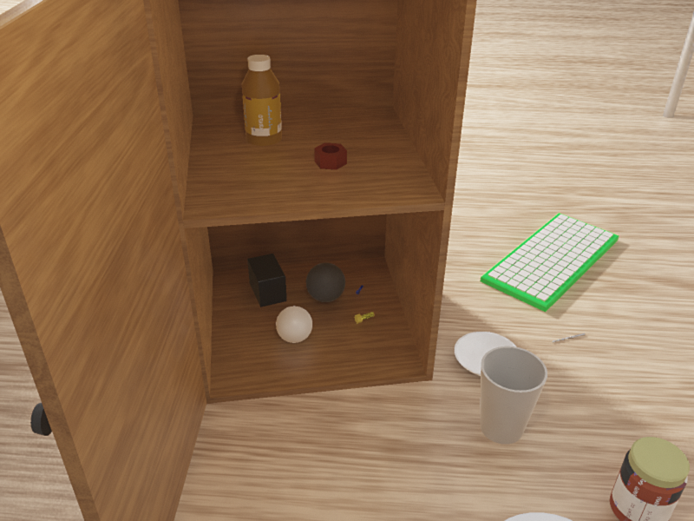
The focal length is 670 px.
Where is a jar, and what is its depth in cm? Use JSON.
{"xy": [650, 481], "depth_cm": 74.5}
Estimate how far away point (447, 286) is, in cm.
118.6
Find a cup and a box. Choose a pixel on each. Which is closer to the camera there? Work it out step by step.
Cup: pixel (506, 404), depth ~ 84.4 cm
Box: pixel (267, 280), depth ~ 109.1 cm
Comparison: 84.4 < 109.1
Answer: cup
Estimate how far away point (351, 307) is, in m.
1.118
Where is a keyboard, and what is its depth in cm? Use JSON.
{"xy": [550, 261], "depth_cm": 122.8}
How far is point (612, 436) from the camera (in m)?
0.912
